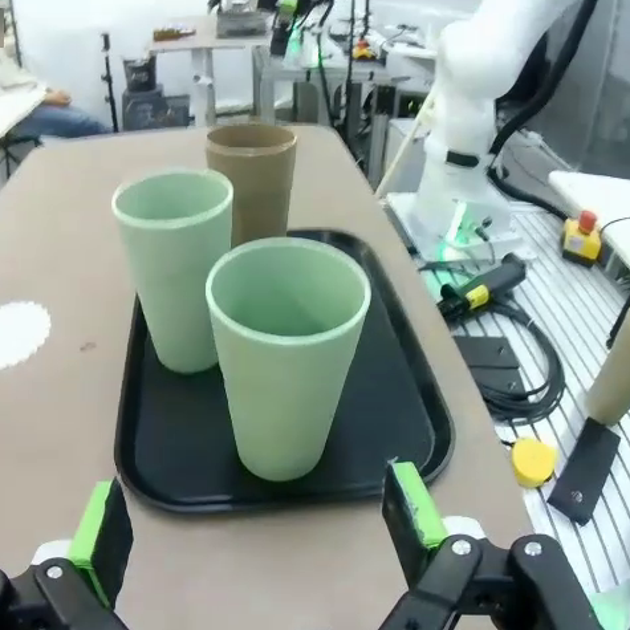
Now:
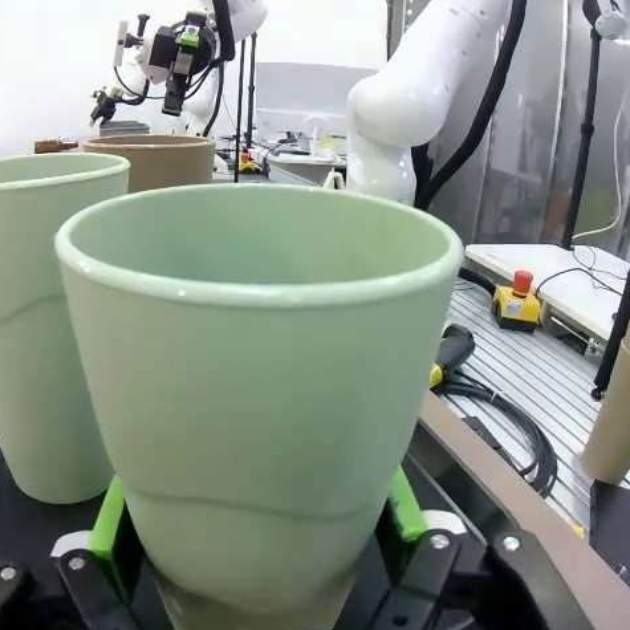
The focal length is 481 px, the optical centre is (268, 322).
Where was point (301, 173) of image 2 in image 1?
[416, 64]
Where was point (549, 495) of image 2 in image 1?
[546, 417]
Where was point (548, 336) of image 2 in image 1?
[604, 273]
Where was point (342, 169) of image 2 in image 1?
hidden
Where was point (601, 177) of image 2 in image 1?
out of view
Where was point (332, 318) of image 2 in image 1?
[278, 351]
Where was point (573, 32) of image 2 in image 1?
out of view
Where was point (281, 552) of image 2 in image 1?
[274, 414]
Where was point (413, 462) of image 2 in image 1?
[406, 374]
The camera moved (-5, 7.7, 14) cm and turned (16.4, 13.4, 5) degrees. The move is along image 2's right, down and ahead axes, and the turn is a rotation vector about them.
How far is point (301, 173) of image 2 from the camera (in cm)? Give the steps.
In image 1: (416, 64)
Lens distortion: too large to triangulate
Depth ≈ 229.7 cm
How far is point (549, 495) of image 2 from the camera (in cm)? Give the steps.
In image 1: (546, 417)
Lens distortion: too large to triangulate
Depth ≈ 43.1 cm
